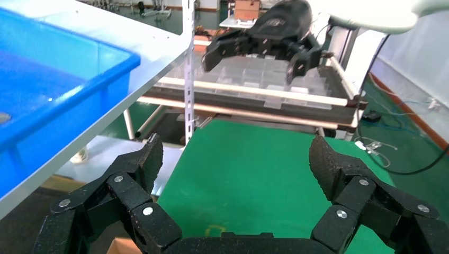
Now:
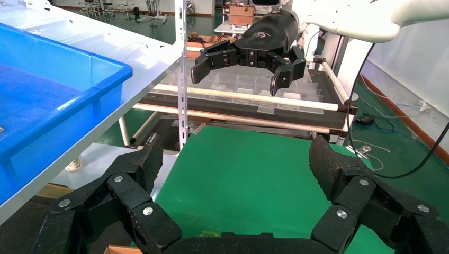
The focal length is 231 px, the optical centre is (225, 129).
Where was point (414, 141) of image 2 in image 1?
[422, 139]
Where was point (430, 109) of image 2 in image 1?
[439, 106]
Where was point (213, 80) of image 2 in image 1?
[219, 73]
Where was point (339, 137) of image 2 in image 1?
[347, 133]
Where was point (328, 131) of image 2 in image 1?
[335, 127]
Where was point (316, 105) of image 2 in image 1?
[325, 100]
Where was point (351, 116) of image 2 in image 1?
[360, 111]
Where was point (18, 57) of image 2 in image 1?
[24, 45]
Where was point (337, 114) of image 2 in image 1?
[346, 109]
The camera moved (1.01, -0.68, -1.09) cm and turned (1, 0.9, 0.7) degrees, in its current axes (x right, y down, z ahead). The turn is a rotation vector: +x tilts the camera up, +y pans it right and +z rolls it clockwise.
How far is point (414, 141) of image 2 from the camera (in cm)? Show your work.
Same point in image 1: (422, 139)
Lens distortion: small
Without the rotation = (422, 139) rotated by (-1, -0.9, -0.7) degrees = (416, 141)
Parallax in x = 416 − 414 = 2 px, too small to triangulate
Estimated depth ≈ 211.2 cm
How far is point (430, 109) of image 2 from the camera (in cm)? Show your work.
Same point in image 1: (439, 106)
Lens distortion: small
Without the rotation = (439, 106) rotated by (-1, -0.9, -0.7) degrees = (432, 108)
Parallax in x = 432 − 430 = 2 px, too small to triangulate
Estimated depth ≈ 207.5 cm
